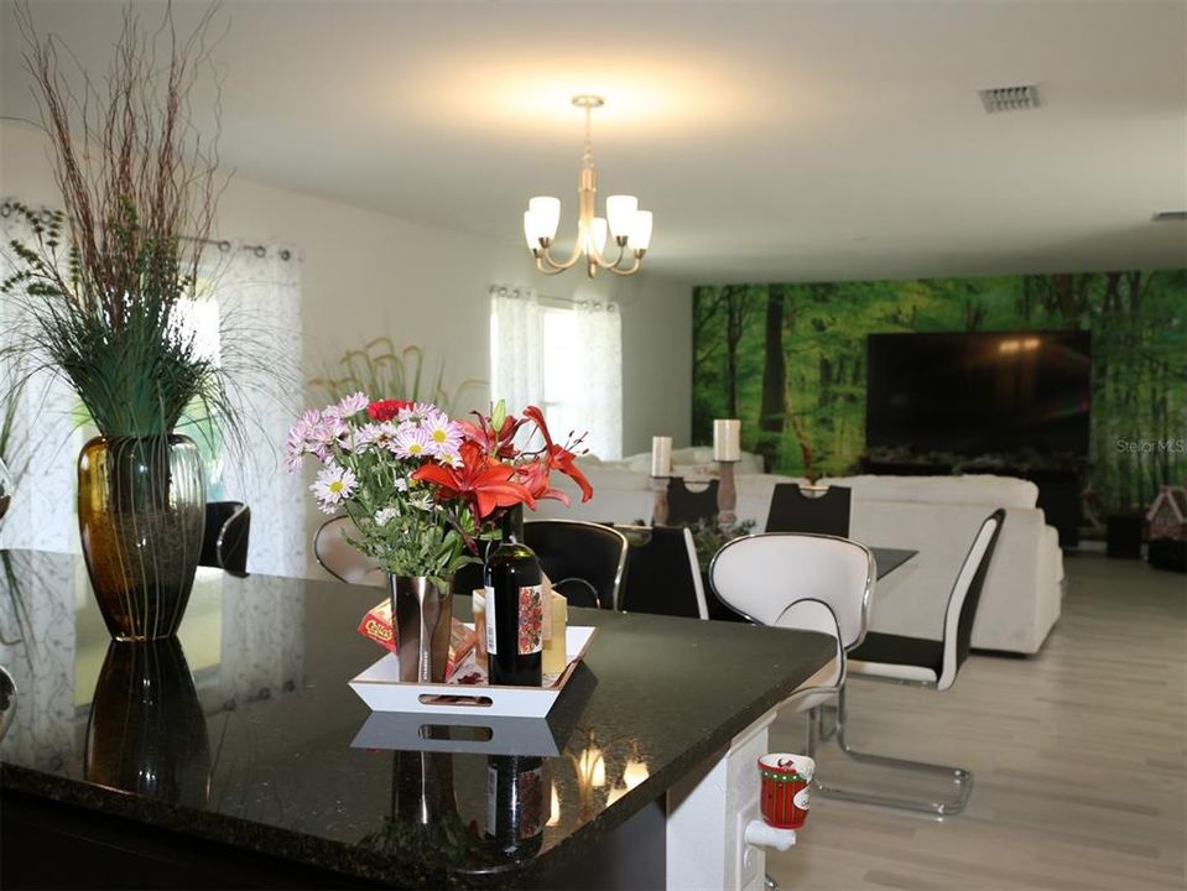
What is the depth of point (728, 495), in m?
3.92
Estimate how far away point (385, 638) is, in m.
1.61
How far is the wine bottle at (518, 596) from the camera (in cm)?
143.7
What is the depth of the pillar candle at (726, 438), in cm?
385.2
